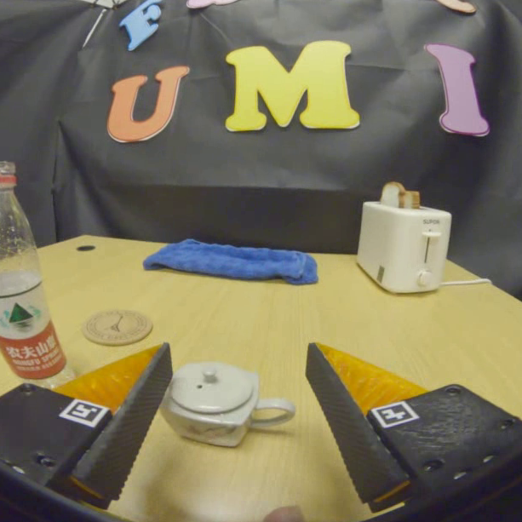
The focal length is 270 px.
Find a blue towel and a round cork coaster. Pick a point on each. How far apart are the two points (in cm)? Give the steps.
Blue towel: at (224, 261), depth ≈ 54.7 cm
Round cork coaster: at (114, 326), depth ≈ 29.5 cm
Gap in the image plane ≈ 14.1 cm
Depth gap = 54.7 - 29.5 = 25.2 cm
Total distance = √(gap in the image plane² + depth gap²) = √(14.1² + 25.2²) = 28.9 cm
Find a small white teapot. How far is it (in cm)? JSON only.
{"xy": [212, 401], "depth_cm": 12.3}
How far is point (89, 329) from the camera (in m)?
0.276
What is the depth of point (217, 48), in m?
0.690
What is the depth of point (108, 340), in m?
0.262
